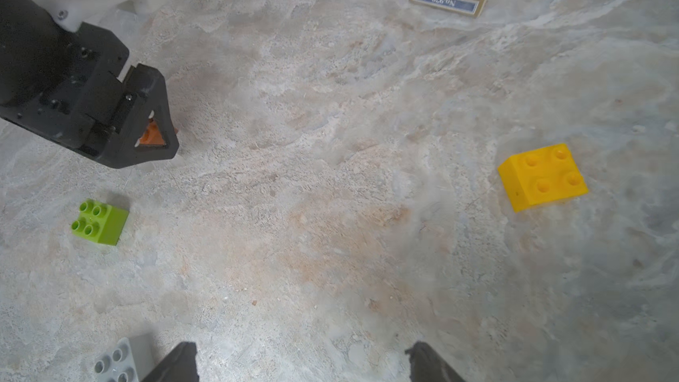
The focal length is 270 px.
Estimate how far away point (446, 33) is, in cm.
23.1
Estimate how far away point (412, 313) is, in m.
0.181
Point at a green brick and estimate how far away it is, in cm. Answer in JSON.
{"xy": [100, 222], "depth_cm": 24.0}
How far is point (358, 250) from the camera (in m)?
0.200
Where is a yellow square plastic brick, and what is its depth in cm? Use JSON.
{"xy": [540, 174], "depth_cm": 16.9}
